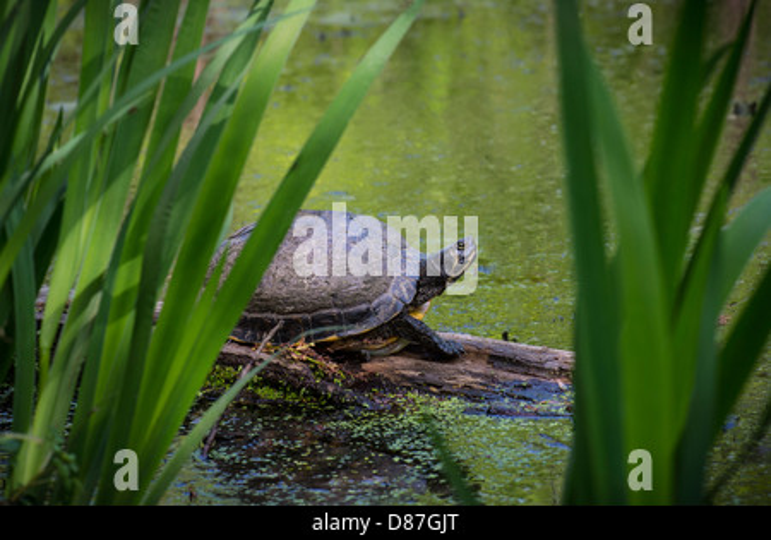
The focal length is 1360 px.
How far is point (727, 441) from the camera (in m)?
1.41
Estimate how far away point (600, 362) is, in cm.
93.4
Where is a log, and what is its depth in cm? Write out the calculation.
Location: (413, 367)
Endpoints: (38, 311), (567, 378)
Apparent span = sqrt((567 - 38)^2 + (378 - 311)^2) = 533 px
Physical span: about 62.0 cm
Distance from the camera = focal length * physical span / apparent span = 1360 * 62.0 / 533 = 158.2 cm
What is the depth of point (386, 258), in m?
1.71
